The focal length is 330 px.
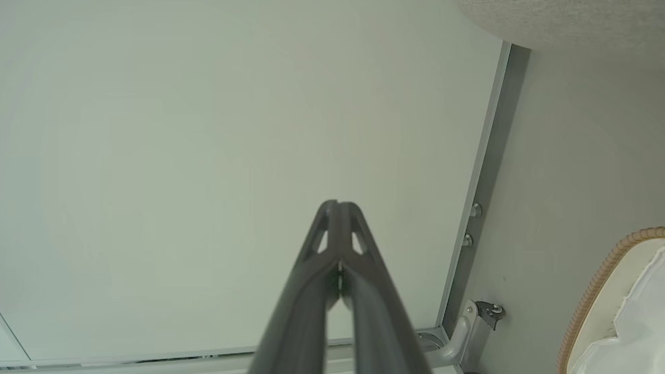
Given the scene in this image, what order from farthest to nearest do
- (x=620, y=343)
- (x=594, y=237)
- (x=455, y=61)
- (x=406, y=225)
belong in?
(x=406, y=225)
(x=455, y=61)
(x=594, y=237)
(x=620, y=343)

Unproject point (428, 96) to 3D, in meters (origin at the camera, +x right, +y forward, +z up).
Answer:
(0.194, 0.681, 0.183)

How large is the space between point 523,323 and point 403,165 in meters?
0.46

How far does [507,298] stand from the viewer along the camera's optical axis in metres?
0.79

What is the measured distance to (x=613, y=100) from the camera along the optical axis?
53.8 cm

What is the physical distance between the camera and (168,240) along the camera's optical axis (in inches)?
29.79

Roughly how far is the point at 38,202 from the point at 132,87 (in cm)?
32.4

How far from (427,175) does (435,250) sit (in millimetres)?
217

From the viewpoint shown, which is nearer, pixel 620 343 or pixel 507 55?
pixel 620 343

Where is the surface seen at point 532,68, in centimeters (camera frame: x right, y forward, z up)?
(43.6, 73.1, 25.9)

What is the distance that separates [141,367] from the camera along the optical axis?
2.759 ft

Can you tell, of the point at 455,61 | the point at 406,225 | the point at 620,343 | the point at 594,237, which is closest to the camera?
the point at 620,343

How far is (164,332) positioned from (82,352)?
0.802 ft

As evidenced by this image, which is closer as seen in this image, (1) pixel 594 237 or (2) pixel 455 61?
(1) pixel 594 237

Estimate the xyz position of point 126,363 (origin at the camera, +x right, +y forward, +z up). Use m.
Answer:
(-0.596, 0.896, -0.510)

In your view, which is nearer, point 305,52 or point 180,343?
point 305,52

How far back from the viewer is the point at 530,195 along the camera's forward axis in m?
0.73

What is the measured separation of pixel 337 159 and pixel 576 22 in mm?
528

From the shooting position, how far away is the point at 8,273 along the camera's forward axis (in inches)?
28.39

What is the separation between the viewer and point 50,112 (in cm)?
60.9

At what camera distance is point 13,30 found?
0.55 metres

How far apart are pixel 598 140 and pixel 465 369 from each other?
2.412 ft

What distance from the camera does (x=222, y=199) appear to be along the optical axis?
73.8 cm
